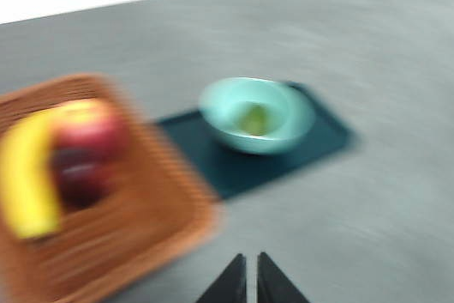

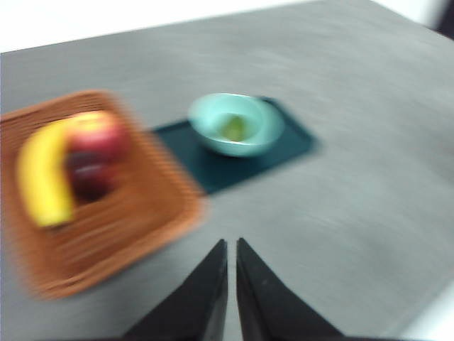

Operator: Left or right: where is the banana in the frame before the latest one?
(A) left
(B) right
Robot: (A) left
